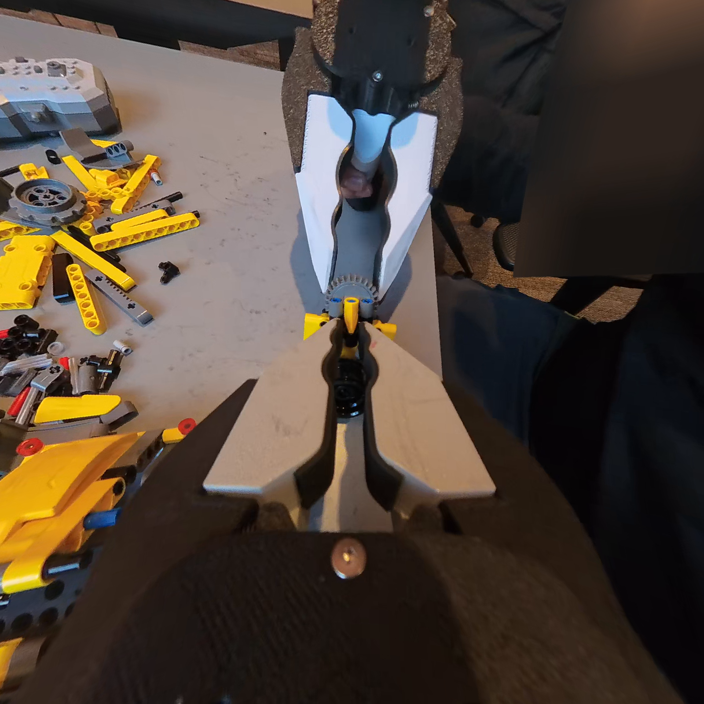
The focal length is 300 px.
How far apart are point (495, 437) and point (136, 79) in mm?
471

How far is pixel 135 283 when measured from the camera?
0.665ft

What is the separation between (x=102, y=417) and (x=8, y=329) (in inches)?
3.62

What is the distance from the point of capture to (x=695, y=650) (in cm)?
17.8

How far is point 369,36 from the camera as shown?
0.493 feet

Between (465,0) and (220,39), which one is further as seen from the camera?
(465,0)

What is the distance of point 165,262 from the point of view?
0.217 m

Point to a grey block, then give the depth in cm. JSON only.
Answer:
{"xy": [49, 99], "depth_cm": 23.3}

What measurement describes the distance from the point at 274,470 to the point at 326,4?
0.218 meters

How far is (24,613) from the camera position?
4.18 inches

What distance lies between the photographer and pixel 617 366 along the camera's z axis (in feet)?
0.789

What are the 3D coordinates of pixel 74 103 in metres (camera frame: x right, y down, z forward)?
(-0.223, -0.200, 0.238)

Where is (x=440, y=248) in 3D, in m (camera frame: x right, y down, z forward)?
(0.370, -0.433, 1.236)

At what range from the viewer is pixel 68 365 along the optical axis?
17.3 cm

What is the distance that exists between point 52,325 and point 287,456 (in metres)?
0.210

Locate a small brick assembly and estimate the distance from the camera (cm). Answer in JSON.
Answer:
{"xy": [351, 301], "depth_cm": 14.9}

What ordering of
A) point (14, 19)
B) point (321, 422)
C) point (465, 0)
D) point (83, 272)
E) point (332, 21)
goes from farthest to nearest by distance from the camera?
point (465, 0), point (14, 19), point (83, 272), point (332, 21), point (321, 422)

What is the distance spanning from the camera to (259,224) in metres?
0.246

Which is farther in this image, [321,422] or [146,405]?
[146,405]

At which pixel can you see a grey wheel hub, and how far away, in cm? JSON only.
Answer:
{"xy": [46, 198], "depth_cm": 20.4}
